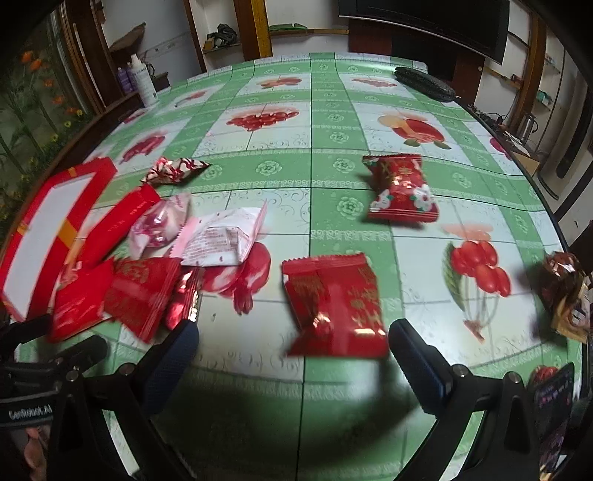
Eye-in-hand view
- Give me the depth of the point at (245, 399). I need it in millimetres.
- Depth: 104mm.
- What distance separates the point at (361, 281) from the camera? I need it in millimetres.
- Around 120mm.
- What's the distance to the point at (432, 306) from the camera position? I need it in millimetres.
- It's 120mm away.
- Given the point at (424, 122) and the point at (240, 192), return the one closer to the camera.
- The nearer one is the point at (240, 192).
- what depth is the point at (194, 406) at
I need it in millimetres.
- 101mm or so.
